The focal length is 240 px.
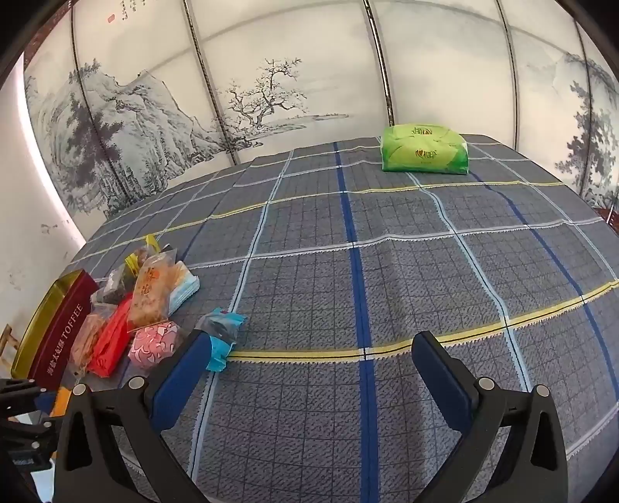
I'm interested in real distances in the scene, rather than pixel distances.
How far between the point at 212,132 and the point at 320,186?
52.3cm

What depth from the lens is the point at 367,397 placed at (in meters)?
0.116

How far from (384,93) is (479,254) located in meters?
0.573

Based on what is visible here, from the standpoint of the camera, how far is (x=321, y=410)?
0.117 m

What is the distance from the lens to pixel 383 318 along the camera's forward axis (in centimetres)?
15.4

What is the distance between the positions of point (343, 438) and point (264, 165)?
505 mm

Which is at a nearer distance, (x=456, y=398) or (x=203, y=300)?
(x=456, y=398)

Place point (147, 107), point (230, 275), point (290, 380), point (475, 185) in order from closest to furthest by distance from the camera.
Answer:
1. point (290, 380)
2. point (230, 275)
3. point (475, 185)
4. point (147, 107)

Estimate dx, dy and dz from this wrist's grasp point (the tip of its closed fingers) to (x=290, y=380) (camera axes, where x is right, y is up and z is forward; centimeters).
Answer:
(-1.4, -3.7, 0.5)

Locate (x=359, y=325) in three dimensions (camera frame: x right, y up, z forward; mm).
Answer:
(33, -43, 154)

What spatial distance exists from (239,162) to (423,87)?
60.7cm

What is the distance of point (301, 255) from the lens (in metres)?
0.224

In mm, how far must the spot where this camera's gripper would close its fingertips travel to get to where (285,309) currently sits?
53

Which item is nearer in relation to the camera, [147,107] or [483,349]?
[483,349]

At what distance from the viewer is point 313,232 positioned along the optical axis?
24.7cm

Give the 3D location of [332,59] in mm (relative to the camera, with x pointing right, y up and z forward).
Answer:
(59, 542, 462)

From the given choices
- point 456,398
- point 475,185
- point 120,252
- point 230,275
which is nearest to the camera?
point 456,398

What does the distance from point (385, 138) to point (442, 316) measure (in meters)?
0.276

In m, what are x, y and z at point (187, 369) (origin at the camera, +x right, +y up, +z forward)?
(-0.049, -0.043, 0.078)

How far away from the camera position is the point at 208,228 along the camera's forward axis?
1.036 ft

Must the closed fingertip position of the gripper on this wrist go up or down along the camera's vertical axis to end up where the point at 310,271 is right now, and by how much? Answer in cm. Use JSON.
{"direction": "up", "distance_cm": 2.8}

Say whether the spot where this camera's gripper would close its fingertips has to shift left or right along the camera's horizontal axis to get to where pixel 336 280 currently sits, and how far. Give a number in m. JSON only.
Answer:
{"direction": "right", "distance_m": 0.020}

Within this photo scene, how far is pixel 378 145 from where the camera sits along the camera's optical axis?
44.6 centimetres

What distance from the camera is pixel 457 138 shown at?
0.270 m

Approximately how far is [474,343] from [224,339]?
0.548 feet

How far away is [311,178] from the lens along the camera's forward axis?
367 mm
